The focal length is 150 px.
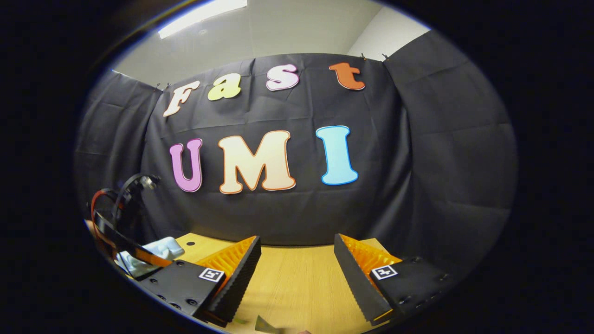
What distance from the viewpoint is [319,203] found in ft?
2.073

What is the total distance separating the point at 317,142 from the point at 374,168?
30.8cm

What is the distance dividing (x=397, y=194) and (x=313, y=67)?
3.138ft

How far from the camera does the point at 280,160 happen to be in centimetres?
64.3

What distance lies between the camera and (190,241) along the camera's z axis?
566 mm

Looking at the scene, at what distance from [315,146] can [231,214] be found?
538 mm

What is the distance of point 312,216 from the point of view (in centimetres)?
63.0

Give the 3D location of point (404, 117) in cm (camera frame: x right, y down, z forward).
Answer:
(65.2, -37.0, 66.4)

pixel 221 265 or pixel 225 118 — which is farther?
pixel 225 118

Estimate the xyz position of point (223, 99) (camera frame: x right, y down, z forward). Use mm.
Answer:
(-409, -447, 659)

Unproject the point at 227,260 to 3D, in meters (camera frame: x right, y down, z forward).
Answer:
(-0.058, 0.084, 0.092)

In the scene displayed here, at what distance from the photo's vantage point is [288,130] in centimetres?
65.6

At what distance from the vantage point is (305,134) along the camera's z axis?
65.4 centimetres

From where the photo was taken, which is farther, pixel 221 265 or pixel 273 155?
pixel 273 155

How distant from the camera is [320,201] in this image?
2.074ft

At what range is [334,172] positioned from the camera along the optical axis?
0.639 m

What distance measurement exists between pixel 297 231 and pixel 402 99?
1.062 metres

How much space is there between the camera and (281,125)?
0.657 meters

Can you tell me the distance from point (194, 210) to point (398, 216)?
43.78 inches

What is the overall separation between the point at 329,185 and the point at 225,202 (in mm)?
488
